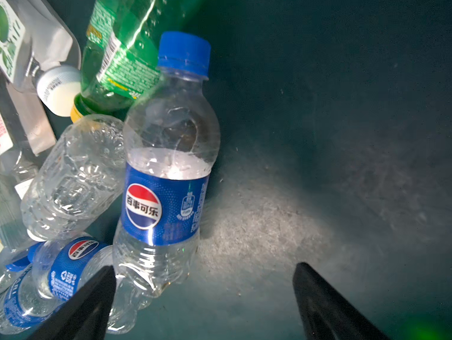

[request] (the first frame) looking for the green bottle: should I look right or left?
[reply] left
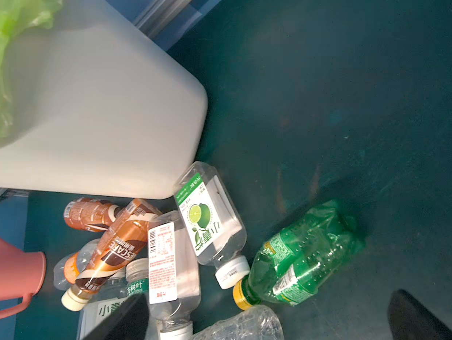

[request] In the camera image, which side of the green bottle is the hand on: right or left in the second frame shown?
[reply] left
